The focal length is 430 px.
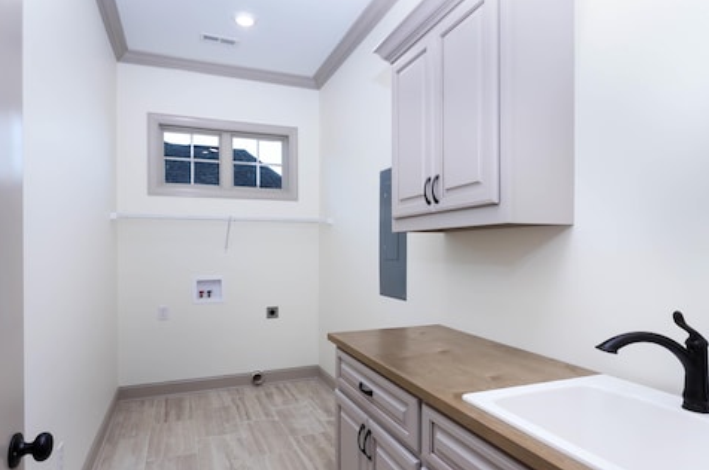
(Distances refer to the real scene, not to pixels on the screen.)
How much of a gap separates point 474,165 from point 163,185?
3091mm

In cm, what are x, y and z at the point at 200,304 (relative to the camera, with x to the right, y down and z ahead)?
(-137, 62, 384)

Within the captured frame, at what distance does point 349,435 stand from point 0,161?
155 centimetres

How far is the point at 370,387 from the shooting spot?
5.24 feet

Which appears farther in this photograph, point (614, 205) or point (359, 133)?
point (359, 133)

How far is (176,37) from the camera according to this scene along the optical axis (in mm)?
3433

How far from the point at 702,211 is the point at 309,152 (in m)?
3.47

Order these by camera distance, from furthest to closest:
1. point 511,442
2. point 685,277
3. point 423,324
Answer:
point 423,324 > point 685,277 > point 511,442

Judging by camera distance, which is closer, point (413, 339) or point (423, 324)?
point (413, 339)

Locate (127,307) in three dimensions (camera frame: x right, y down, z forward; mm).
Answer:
(-1903, 616, 3642)

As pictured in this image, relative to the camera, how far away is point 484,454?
3.21 feet

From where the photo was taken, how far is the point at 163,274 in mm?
3740

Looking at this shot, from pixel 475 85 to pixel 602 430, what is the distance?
1.18 m

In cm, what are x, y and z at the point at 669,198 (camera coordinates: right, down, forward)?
(90, -10, 122)

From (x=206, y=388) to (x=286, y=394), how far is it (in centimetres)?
74

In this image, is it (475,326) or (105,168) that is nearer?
(475,326)

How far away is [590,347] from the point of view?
1.42 m

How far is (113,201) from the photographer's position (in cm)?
352

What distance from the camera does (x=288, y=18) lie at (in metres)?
3.15

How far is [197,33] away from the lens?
3.37 metres

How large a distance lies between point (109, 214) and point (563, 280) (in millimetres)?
3111

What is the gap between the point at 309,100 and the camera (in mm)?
4266

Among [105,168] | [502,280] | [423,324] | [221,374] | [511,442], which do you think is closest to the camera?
[511,442]
